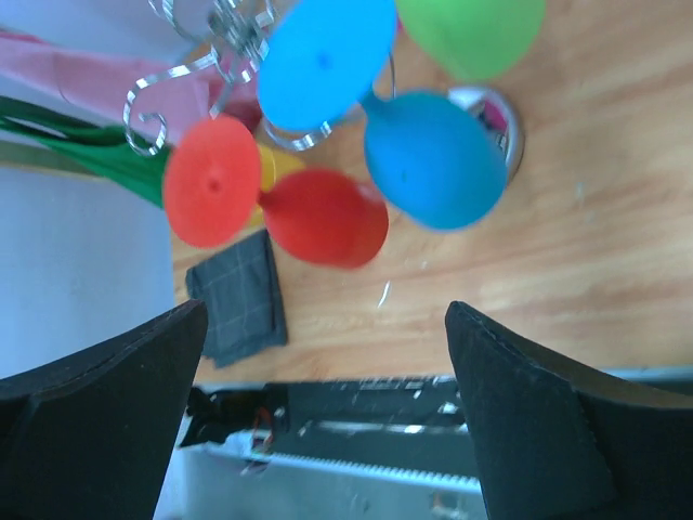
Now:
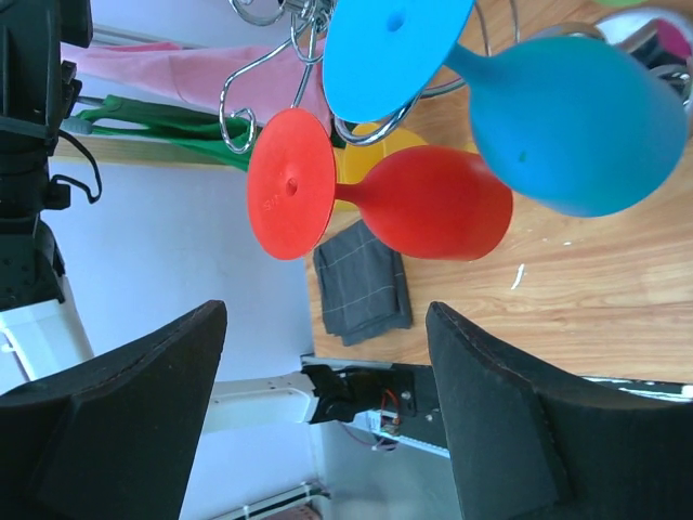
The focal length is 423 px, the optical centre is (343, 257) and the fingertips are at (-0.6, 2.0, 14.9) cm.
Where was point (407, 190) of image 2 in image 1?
[309, 201]
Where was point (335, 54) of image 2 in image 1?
[272, 75]
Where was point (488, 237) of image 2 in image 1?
[368, 250]
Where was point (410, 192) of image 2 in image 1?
[312, 203]
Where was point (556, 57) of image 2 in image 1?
[432, 107]
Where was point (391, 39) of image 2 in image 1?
[320, 71]
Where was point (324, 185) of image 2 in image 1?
[248, 185]
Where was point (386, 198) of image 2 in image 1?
[291, 206]
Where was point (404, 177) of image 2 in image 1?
[307, 189]
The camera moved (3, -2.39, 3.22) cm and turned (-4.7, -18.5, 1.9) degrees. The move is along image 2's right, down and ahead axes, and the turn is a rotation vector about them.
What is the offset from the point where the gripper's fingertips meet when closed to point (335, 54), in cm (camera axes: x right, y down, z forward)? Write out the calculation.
In image 1: (272, 75)
Lens distortion: small
With the camera's turn undone = (272, 75) rotated by (4.7, 18.5, -1.9) degrees = (403, 33)
Disparity in x = 403 - 335 = 68 px
Pixels from centre = 403 - 343 = 60 px
Depth = (focal length * move right - pixels from centre * move ahead) / disparity = (423 * 3 - 60 * 3.22) / 68 = (1269 - 193.2) / 68 = 1075.8 / 68 = 15.8 cm
Right of the camera = (x - centre x) * depth / focal length = (335 - 343) * 15.8 / 423 = -0.3 cm
Down from the camera = (y - centre y) * depth / focal length = (54 - 257) * 15.8 / 423 = -7.6 cm
Offset = (right, down, depth) - fingertips = (-0.3, -7.6, 15.8) - (-0.6, 2.0, 14.9) = (0.3, -9.6, 0.9) cm
Would the fingertips close on that exact spot? no
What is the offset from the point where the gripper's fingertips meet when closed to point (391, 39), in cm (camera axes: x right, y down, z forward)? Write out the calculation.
In image 1: (320, 71)
Lens distortion: small
With the camera's turn undone = (320, 71) rotated by (4.7, 18.5, -1.9) degrees = (454, 19)
Disparity in x = 454 - 391 = 63 px
Pixels from centre = 454 - 343 = 111 px
Depth = (focal length * move right - pixels from centre * move ahead) / disparity = (423 * 3 - 111 * 3.22) / 63 = (1269 - 357.42) / 63 = 911.58 / 63 = 14.5 cm
Right of the camera = (x - centre x) * depth / focal length = (391 - 343) * 14.5 / 423 = 1.6 cm
Down from the camera = (y - centre y) * depth / focal length = (39 - 257) * 14.5 / 423 = -7.5 cm
Offset = (right, down, depth) - fingertips = (1.6, -7.5, 14.5) - (-0.6, 2.0, 14.9) = (2.2, -9.5, -0.4) cm
Would the fingertips close on that exact spot? no
